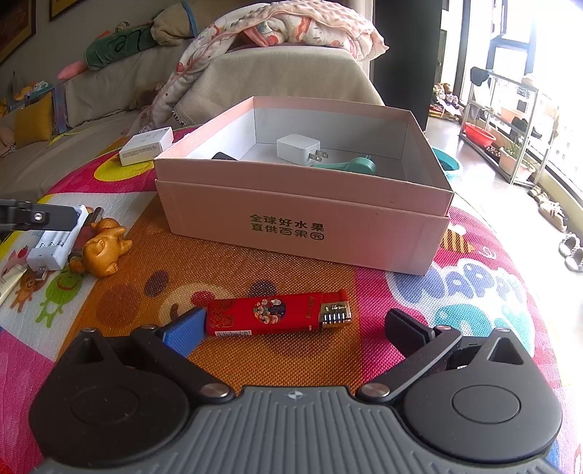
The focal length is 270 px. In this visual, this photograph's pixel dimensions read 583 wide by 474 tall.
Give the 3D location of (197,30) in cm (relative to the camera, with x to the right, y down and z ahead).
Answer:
(-37.5, -83.1, 74.7)

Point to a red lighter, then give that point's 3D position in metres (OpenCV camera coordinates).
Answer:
[279, 314], at (-0.008, 0.035, 0.138)

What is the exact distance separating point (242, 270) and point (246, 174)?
0.07m

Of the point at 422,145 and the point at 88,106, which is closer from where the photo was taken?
the point at 422,145

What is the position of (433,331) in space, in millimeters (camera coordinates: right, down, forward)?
(53, 32, 91)

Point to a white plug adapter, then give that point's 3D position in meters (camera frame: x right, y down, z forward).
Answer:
[297, 150], at (0.002, -0.107, 0.289)

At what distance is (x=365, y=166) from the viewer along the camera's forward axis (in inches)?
8.66

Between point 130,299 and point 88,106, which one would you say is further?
point 88,106

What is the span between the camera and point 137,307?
156 millimetres

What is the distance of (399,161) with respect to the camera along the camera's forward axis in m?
0.31

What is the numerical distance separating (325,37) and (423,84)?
0.63 meters

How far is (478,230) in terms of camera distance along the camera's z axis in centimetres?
22.0

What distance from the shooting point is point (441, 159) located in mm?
1354

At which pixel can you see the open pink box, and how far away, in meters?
(302, 215), 0.165 meters

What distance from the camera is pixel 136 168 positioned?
0.31 meters

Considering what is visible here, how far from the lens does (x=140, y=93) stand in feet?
2.59

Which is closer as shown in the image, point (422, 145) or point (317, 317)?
point (317, 317)

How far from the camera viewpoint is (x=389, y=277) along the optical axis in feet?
0.58

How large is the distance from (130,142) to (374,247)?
0.37 metres

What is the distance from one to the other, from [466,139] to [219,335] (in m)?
2.74
